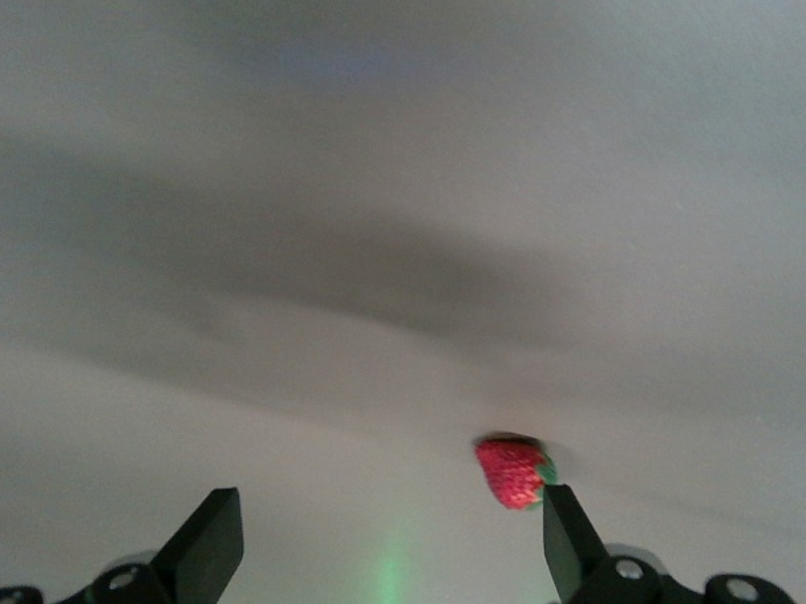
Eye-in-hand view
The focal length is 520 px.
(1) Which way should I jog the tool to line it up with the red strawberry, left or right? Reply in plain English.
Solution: With the gripper as reference, the red strawberry sits to the right.
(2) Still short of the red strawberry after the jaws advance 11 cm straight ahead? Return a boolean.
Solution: false
